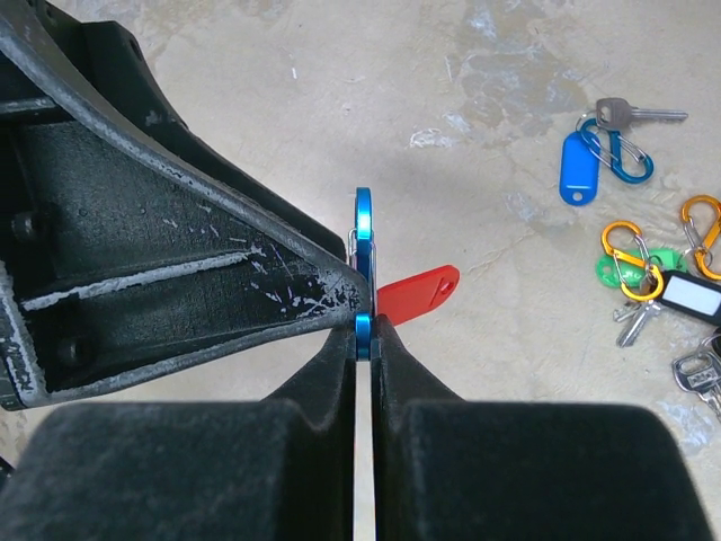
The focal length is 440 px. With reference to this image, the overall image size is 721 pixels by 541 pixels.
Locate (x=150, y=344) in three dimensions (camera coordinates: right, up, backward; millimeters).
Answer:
(-55, -17, -110)

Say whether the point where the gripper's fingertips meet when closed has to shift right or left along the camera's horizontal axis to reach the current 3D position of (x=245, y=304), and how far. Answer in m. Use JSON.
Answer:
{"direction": "left", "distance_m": 0.030}

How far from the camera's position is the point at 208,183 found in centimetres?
10.3

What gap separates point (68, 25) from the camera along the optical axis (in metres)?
0.14

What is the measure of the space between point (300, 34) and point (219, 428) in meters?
0.36

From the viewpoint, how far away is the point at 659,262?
0.26 meters

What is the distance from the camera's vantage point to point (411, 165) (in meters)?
0.30

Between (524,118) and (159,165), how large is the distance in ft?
0.84

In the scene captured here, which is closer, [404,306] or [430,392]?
[430,392]

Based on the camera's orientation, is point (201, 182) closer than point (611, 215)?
Yes

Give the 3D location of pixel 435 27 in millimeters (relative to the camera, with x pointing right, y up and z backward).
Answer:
(48, 175, -309)

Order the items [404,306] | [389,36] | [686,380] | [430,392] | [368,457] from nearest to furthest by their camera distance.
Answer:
[430,392]
[368,457]
[404,306]
[686,380]
[389,36]

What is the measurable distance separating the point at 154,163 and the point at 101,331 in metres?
0.04

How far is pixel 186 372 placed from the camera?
324mm

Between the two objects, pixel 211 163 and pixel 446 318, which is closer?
pixel 211 163

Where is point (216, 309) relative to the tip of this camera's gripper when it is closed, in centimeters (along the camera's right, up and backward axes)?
(-3.7, 0.7, 3.7)

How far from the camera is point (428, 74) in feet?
1.01

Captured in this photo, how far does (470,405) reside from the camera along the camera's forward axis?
0.03 metres

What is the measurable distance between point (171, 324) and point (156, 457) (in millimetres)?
85

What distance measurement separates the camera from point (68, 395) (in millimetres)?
96

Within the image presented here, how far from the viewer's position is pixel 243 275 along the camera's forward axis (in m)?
0.11

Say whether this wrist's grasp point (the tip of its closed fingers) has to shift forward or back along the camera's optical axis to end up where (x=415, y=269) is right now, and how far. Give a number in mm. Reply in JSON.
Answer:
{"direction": "forward", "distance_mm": 146}

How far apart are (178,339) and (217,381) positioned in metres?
0.22

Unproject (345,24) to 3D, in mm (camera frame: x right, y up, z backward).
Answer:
(-17, 186, -325)

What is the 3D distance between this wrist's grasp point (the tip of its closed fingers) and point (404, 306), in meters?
0.02

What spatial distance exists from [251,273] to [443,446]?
0.290ft

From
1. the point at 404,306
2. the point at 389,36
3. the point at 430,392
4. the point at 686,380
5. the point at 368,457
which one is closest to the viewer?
the point at 430,392
